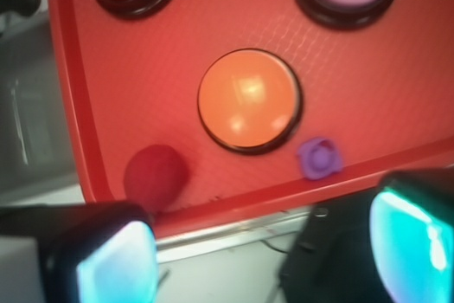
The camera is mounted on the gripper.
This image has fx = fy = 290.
### Left or right: which way does the tray near <438, 85> travel to reach the orange button in this shot?
a) right b) left
b

### Does the orange button stay within the width that fits between gripper fingers opened to 20 centimeters?
a) Yes b) No
a

